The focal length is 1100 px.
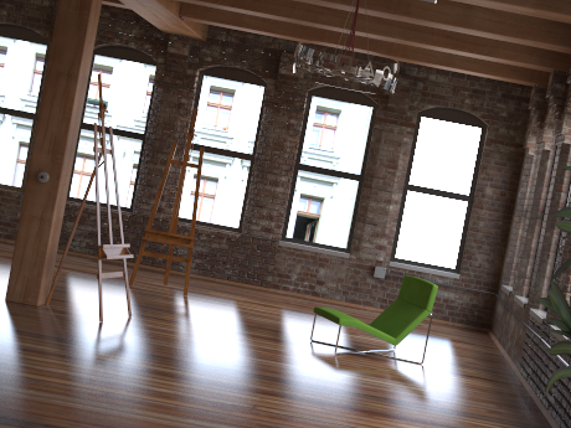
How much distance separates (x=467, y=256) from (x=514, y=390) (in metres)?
4.72

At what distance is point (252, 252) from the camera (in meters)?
14.7

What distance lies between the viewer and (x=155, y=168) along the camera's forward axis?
1484 cm

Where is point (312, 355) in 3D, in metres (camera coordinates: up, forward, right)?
(-1.28, 9.93, 0.24)

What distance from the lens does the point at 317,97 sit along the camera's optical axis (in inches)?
582

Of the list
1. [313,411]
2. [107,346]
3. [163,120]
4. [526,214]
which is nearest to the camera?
[313,411]

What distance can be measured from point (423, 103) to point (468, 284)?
8.13 feet

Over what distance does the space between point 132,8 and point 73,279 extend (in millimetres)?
3111

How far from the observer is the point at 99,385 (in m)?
7.25

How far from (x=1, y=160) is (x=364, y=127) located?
4.84m

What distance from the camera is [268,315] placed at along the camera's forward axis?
40.0 feet

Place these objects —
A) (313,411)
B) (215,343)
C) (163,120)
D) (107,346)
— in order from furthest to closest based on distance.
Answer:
(163,120), (215,343), (107,346), (313,411)

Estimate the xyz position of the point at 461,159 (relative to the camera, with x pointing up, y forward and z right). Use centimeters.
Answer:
(73, 1462, 235)

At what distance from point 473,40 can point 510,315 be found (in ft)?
11.0

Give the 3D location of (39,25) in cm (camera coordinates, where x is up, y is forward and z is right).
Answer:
(247, 1492, -320)

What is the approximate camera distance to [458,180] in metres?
14.6

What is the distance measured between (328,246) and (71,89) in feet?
18.3

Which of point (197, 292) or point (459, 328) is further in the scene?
point (459, 328)

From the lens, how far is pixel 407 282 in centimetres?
1093

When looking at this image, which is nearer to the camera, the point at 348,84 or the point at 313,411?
the point at 313,411

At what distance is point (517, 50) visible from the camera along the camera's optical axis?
11.0 m

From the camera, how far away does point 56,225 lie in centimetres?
1015
